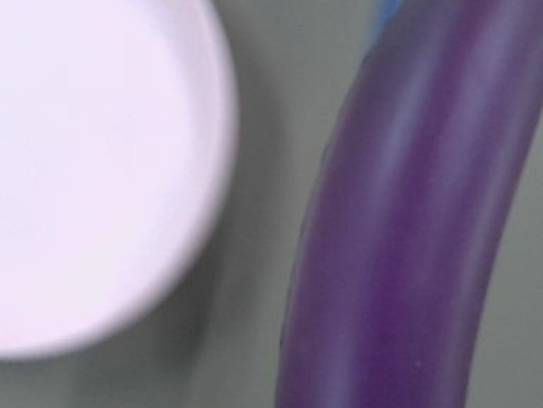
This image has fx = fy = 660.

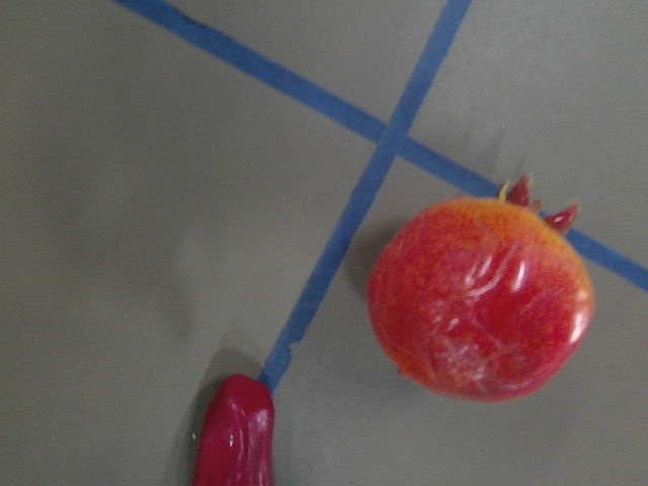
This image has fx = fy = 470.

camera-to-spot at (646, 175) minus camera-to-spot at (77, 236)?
1.3 inches
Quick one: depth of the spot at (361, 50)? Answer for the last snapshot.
8.1 inches
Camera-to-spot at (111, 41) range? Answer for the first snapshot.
11.3 inches
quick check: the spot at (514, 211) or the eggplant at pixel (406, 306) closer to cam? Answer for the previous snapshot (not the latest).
the eggplant at pixel (406, 306)
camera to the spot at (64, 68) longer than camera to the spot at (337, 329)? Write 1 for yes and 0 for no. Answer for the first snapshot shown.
1
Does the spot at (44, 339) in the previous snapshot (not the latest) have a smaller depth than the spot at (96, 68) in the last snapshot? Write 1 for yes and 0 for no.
0
